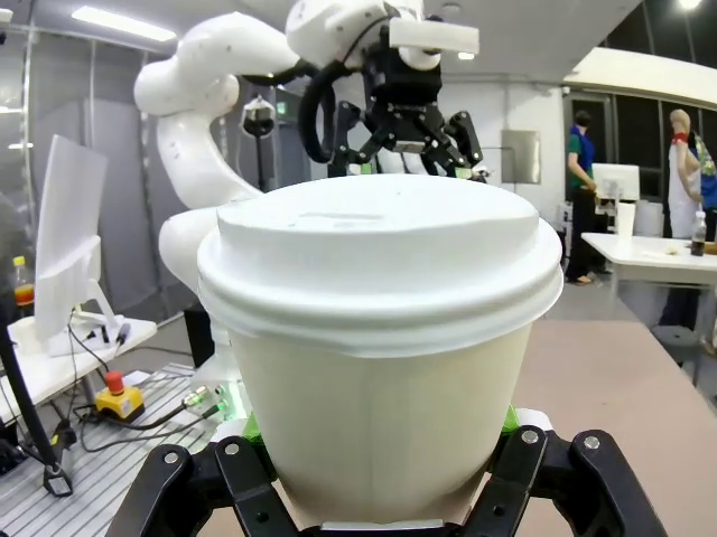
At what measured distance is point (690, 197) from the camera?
2.112 m

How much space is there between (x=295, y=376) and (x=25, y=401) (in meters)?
0.548

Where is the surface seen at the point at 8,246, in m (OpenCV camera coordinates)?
(-2.374, -0.220, 2.020)

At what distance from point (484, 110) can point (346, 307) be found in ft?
20.914

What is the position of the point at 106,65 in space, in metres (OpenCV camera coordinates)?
(-2.138, -1.816, 2.654)

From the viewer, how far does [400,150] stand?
1.283 feet

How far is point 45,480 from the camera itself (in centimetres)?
45.9

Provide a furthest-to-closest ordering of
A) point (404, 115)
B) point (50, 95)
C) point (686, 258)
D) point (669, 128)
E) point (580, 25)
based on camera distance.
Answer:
point (669, 128), point (580, 25), point (50, 95), point (686, 258), point (404, 115)

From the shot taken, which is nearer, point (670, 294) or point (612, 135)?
point (670, 294)

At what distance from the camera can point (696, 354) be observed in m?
1.516

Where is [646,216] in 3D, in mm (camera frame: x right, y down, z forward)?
(3009, -654, 3483)

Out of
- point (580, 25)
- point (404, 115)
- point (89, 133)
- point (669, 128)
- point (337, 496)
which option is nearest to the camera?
point (337, 496)

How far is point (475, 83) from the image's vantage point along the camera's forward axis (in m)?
5.503

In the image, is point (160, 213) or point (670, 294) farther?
point (160, 213)

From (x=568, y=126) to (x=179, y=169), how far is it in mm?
6239

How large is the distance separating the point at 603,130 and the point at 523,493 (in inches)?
263.78

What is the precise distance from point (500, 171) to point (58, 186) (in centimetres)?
604.4

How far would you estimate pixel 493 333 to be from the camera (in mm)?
66

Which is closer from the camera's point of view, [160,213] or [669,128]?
[160,213]

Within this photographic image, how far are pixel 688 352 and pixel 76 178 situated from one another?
2453 mm

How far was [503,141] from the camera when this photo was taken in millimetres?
5651

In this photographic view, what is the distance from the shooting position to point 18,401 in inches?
14.99

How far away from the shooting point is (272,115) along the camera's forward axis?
80.36 inches
